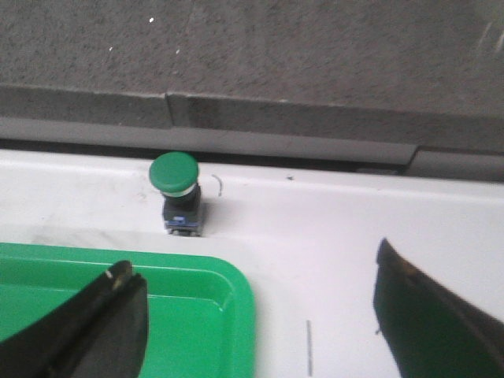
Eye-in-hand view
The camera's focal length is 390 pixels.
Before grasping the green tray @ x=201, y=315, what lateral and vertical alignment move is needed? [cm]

left: 4.0 and down: 13.0

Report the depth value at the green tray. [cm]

29.7

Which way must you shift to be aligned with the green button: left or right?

left

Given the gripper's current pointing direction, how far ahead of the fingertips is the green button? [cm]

17.4

